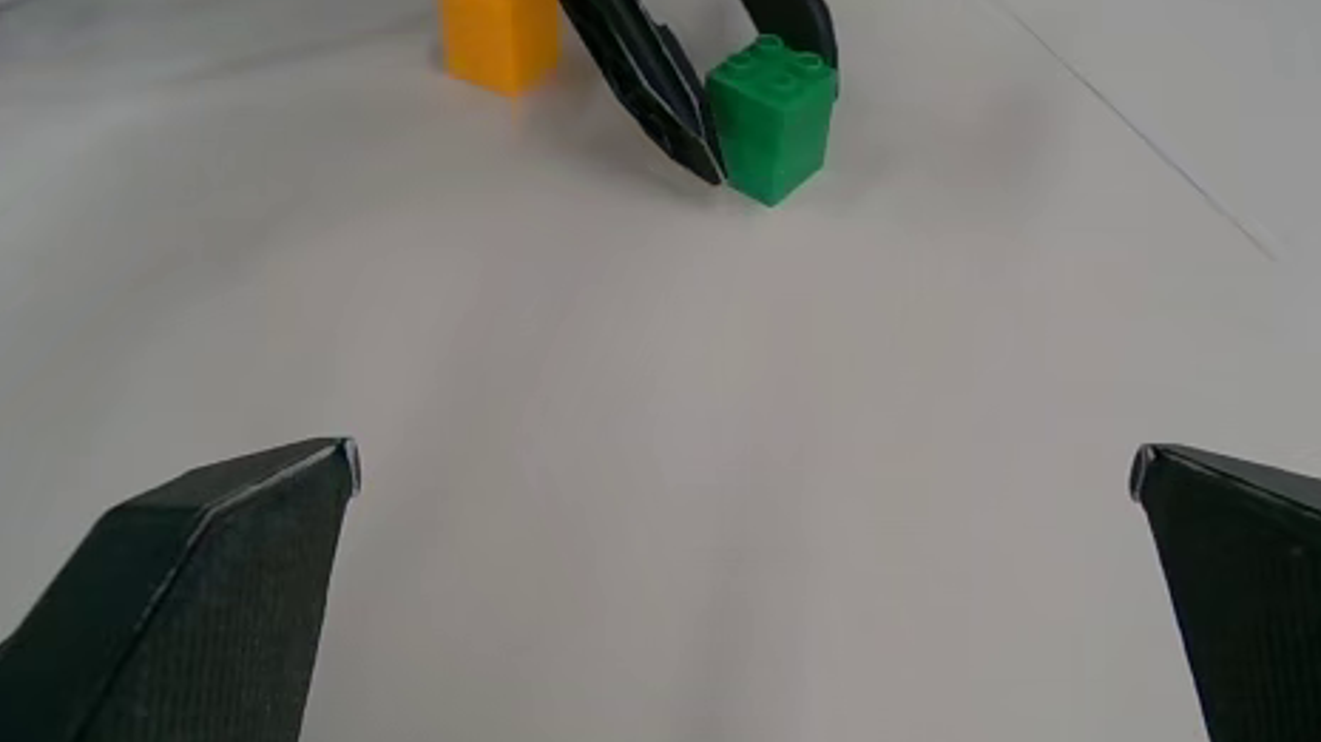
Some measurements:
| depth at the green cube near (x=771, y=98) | 33.3 centimeters |
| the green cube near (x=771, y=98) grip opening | 3.5 centimeters |
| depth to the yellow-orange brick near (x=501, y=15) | 36.6 centimeters |
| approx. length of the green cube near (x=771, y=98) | 5.1 centimeters |
